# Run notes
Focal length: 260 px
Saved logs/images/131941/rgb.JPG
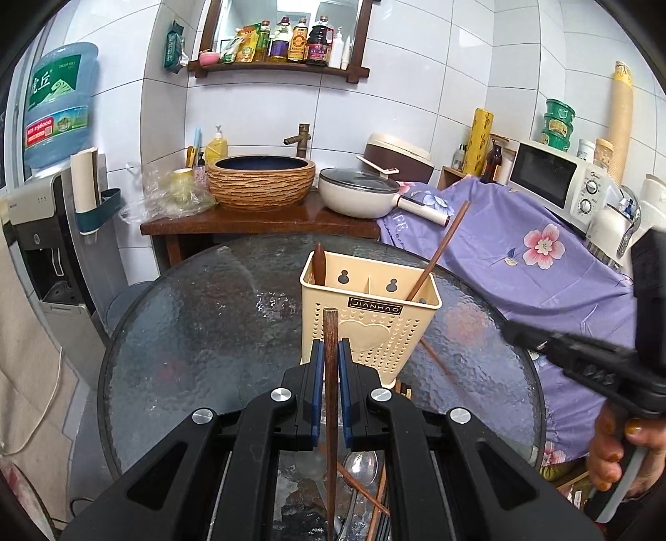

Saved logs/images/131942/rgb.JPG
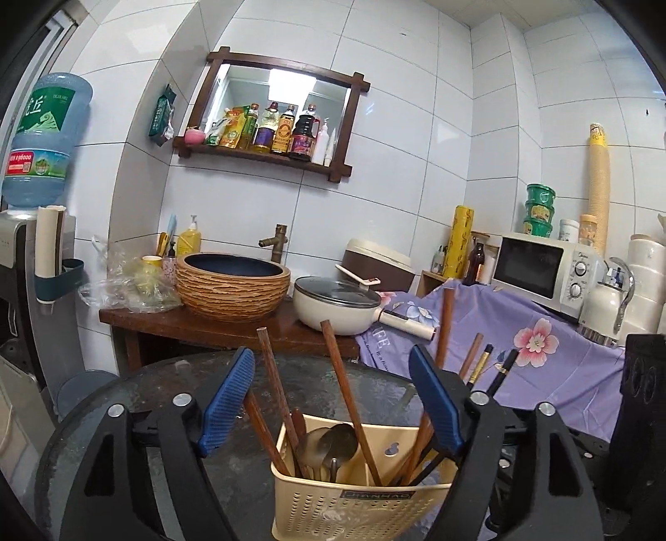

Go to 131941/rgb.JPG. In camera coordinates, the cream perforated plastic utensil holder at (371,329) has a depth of 262 millimetres.
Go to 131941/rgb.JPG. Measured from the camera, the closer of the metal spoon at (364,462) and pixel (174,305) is the metal spoon at (364,462).
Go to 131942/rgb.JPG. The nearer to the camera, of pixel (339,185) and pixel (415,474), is pixel (415,474).
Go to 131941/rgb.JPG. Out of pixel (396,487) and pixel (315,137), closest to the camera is pixel (396,487).
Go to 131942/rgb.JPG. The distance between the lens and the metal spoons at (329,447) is 164 millimetres.
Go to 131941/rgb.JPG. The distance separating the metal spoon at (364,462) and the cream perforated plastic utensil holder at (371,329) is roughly 157 millimetres.
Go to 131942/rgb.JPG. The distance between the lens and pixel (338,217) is 1110 millimetres.
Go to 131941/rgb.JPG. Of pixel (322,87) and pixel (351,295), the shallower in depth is pixel (351,295).
